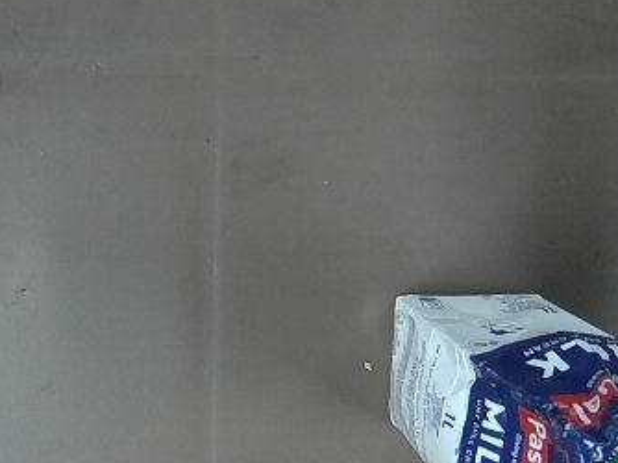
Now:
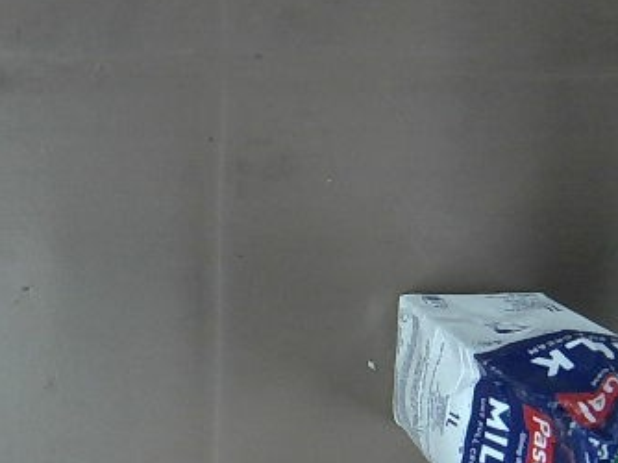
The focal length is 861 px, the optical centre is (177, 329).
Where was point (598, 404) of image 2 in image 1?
[593, 406]
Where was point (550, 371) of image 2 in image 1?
[545, 372]
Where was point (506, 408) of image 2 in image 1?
[501, 409]
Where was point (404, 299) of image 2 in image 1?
[400, 300]
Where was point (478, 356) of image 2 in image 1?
[474, 357]
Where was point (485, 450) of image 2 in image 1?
[481, 452]
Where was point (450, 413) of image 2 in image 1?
[446, 415]
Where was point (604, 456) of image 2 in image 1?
[598, 458]
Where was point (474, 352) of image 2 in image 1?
[470, 354]
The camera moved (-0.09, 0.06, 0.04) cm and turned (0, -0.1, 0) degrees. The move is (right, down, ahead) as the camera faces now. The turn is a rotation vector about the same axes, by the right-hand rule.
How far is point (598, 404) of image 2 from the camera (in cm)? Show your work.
In image 1: (593, 406)
Lens distortion: small
Without the rotation = (593, 406) rotated by (0, 0.1, 0) degrees = (595, 406)
Shift in x = 595 - 598 = -3 px, too small to triangulate
Estimated depth ≈ 28.2 cm
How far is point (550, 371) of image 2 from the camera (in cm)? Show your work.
In image 1: (545, 372)
Lens distortion: small
Without the rotation = (545, 372) rotated by (0, 0.1, 0) degrees = (547, 372)
Shift in x = 547 - 550 = -3 px, too small to triangulate
Estimated depth ≈ 31.0 cm
